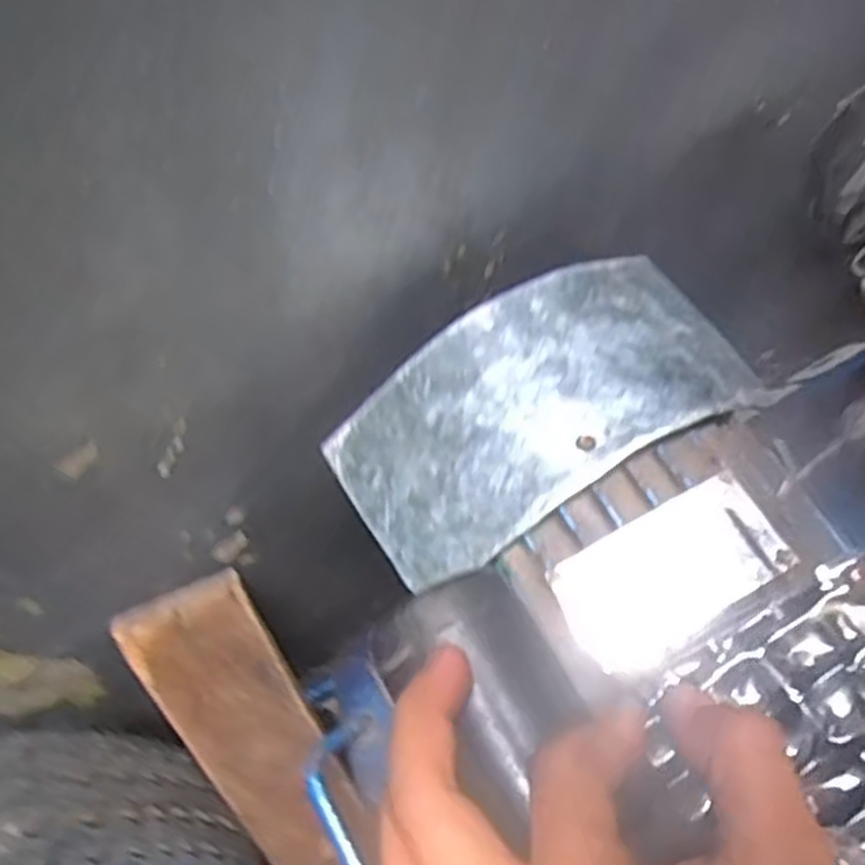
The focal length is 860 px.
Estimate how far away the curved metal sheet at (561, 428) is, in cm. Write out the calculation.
Edges: (357, 514), (695, 305)
Physical span ≈ 16.3 cm
Span in pixels = √((695 − 357)² + (514 − 305)²) = 397 px
Distance = focal length × physical span ÷ span in pixels = 860 × 16.3 ÷ 397 = 35.3 cm
